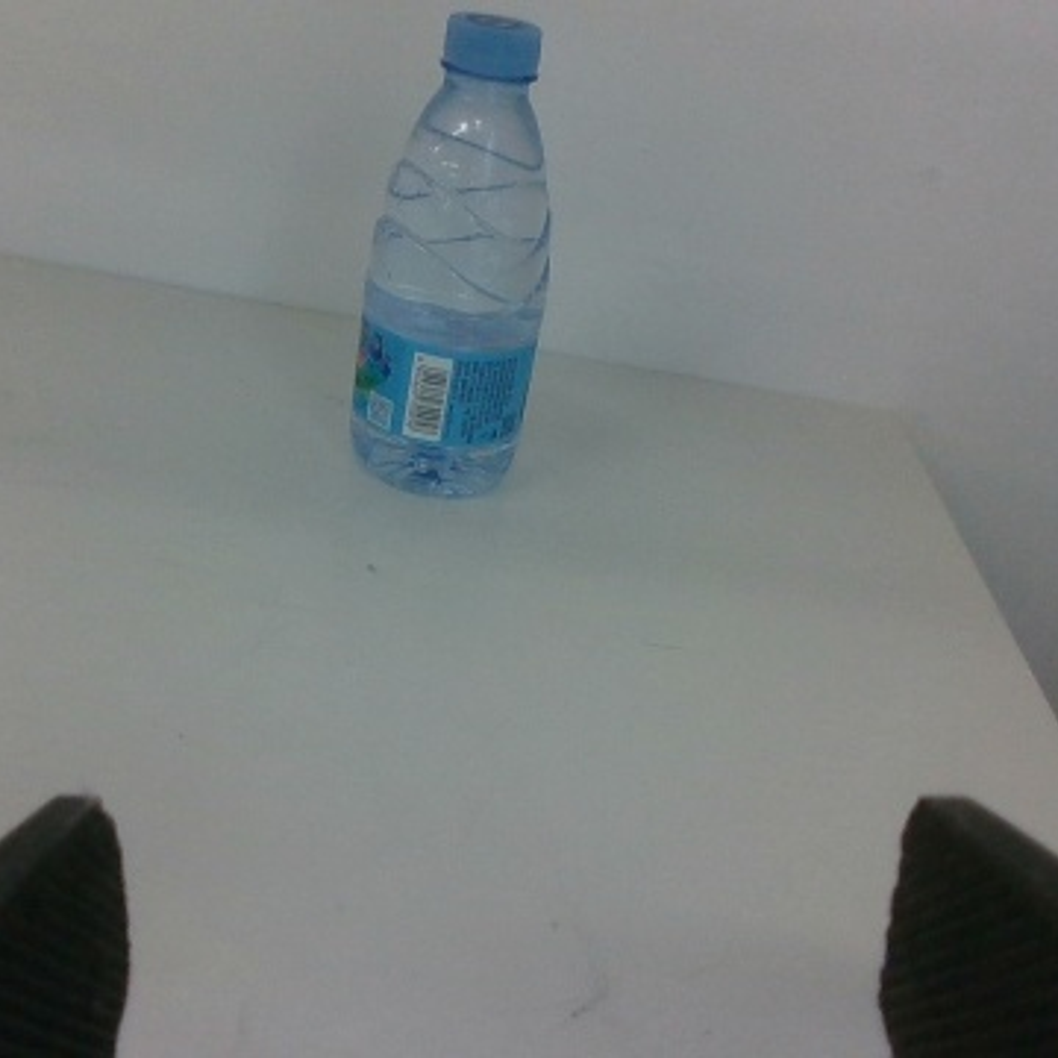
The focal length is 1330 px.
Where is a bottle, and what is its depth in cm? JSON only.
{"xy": [462, 233], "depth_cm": 44.7}
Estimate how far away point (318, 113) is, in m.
0.595
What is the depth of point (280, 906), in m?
0.314
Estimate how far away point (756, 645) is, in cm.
45.1
